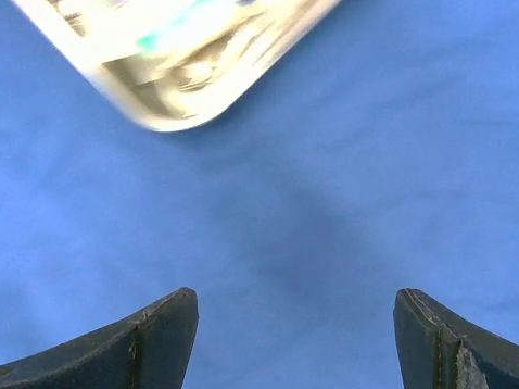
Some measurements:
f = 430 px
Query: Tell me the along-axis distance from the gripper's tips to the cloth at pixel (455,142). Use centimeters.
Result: 12.4 cm.
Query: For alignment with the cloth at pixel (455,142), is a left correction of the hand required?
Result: No.
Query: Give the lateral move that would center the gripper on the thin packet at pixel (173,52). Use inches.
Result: Left: 2.6 in.
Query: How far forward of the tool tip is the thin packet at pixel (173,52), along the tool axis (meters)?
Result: 0.139 m.
